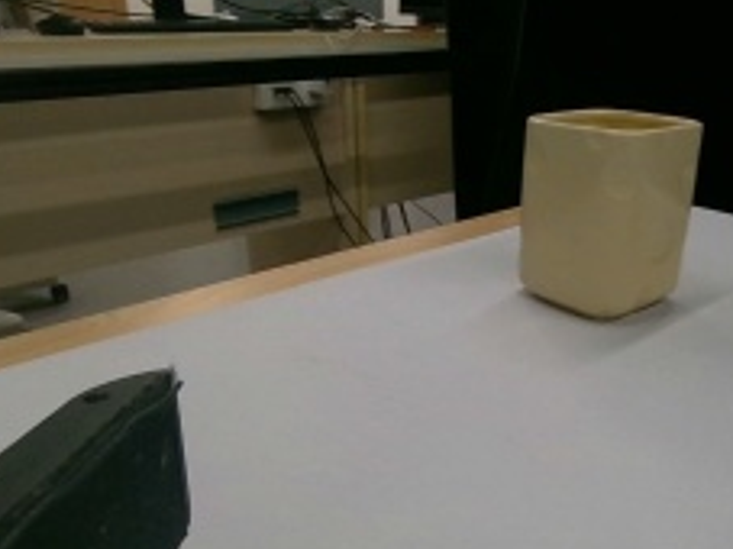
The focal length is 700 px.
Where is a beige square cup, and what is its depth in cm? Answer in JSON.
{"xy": [611, 159], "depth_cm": 37.1}
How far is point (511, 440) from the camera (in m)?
0.303
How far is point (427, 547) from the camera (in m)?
0.243
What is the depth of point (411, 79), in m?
1.648
